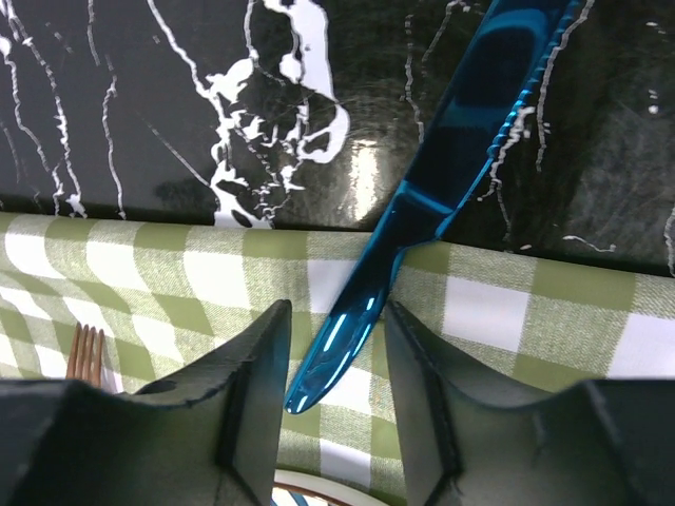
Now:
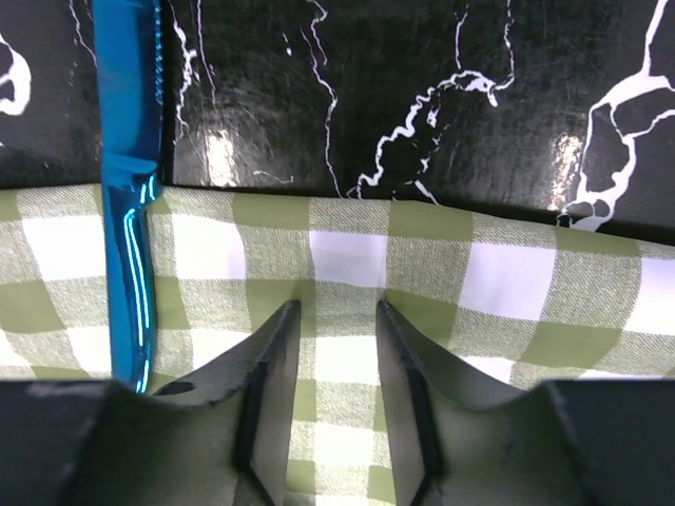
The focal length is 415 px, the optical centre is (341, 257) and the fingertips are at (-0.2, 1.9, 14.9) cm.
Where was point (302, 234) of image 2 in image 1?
[618, 315]
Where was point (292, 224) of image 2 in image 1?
[606, 301]
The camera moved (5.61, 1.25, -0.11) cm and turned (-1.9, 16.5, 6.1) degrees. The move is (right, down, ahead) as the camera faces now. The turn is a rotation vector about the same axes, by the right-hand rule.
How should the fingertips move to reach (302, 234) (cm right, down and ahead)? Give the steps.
In image 1: (618, 315)
Lens distortion: small
With the camera's turn undone = (618, 315) rotated by (1.9, -16.5, -6.1) degrees = (472, 274)
Disparity in x = 472 − 302 = 170 px
Pixels from centre = 472 − 341 = 131 px
Depth = (focal length × move right − pixels from centre × move ahead) / disparity = (415 × 5.61 − 131 × (-0.11)) / 170 = (2328.15 − (-14.41)) / 170 = 2342.56 / 170 = 13.8 cm
Right of the camera = (x − centre x) × depth / focal length = (302 − 341) × 13.8 / 415 = -1.3 cm
Down from the camera = (y − centre y) × depth / focal length = (234 − 257) × 13.8 / 415 = -0.8 cm
From the fingertips = (right, down, depth) − fingertips = (-1.3, -0.8, 13.8) − (-0.2, 1.9, 14.9) = (-1.1, -2.7, -1.1) cm
Between the fingers? no
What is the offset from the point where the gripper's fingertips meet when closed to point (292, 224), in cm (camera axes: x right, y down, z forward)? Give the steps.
In image 1: (606, 301)
Lens distortion: small
With the camera's turn undone = (606, 301) rotated by (1.9, -16.5, -6.1) degrees = (462, 264)
Disparity in x = 462 − 292 = 170 px
Pixels from centre = 462 − 341 = 121 px
Depth = (focal length × move right − pixels from centre × move ahead) / disparity = (415 × 5.61 − 121 × (-0.11)) / 170 = (2328.15 − (-13.31)) / 170 = 2341.46 / 170 = 13.8 cm
Right of the camera = (x − centre x) × depth / focal length = (292 − 341) × 13.8 / 415 = -1.6 cm
Down from the camera = (y − centre y) × depth / focal length = (224 − 257) × 13.8 / 415 = -1.1 cm
From the fingertips = (right, down, depth) − fingertips = (-1.6, -1.1, 13.8) − (-0.2, 1.9, 14.9) = (-1.4, -3.0, -1.1) cm
Between the fingers? no
